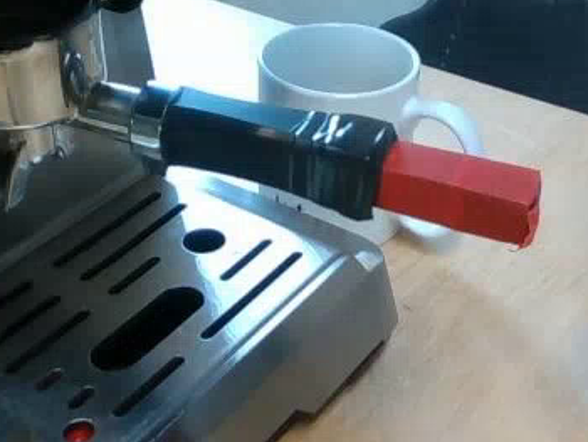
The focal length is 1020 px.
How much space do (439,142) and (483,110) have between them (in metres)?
0.053

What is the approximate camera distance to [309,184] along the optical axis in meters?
0.303

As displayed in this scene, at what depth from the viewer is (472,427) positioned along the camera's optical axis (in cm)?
42.9

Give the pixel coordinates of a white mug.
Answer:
[345,81]

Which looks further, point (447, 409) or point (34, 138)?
point (447, 409)

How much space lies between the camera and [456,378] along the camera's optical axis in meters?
0.453

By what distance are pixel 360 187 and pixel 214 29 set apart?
18.86 inches

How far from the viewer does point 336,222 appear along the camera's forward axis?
513mm

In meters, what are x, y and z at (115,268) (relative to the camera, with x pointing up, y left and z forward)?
(-0.020, 0.074, 0.423)

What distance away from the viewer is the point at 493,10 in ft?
3.849

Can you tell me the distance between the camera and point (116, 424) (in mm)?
352

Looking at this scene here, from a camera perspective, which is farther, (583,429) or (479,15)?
(479,15)

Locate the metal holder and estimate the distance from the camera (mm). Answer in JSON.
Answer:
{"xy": [26, 88], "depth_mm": 312}

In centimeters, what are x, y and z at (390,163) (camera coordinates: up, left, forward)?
(1.7, -2.8, 29.9)

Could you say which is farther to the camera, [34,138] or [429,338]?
[429,338]

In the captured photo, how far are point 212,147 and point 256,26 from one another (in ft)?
1.510

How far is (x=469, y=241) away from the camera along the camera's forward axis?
54.0 cm

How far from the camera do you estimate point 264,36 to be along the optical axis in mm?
742

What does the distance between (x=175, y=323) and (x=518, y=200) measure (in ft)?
0.575
